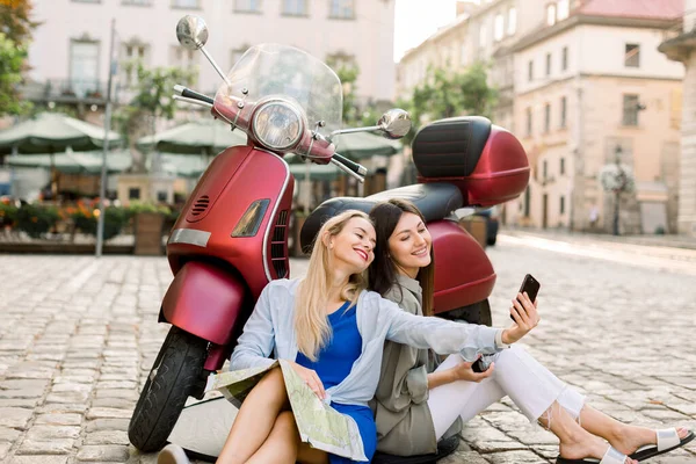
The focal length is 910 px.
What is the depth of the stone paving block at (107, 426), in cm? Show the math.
Opposite edges: (86, 425), (127, 425)
Real size ≈ 17.6 cm
Apparent size = 127 - 86 = 41 px
Distance from the camera = focal length · real size / apparent size = 910 · 17.6 / 41 = 390.6 cm
